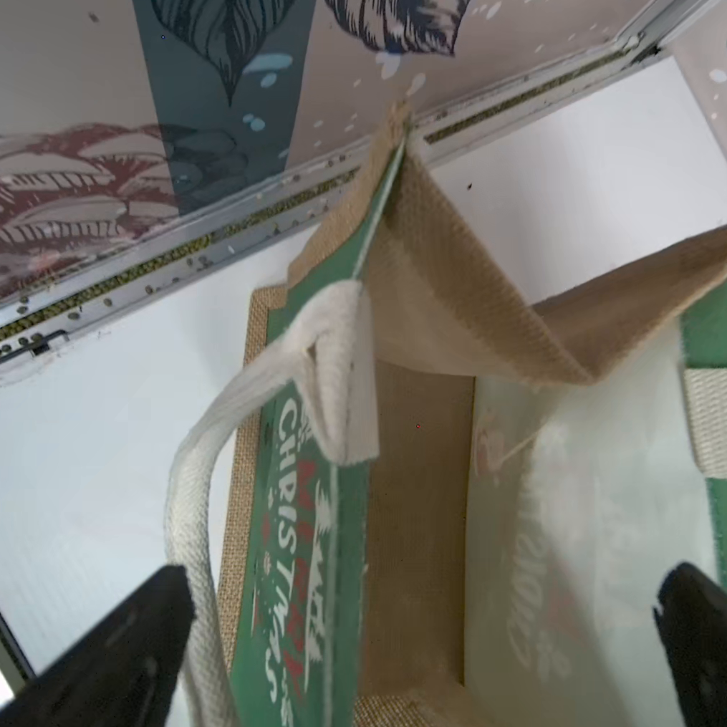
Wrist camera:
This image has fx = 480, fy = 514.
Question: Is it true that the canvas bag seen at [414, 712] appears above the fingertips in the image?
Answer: No.

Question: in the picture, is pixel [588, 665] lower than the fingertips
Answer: Yes.

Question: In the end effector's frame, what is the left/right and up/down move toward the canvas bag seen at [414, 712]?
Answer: 0.004 m left / 0.182 m down.

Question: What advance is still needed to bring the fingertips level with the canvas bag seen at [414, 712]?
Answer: Approximately 0.066 m.

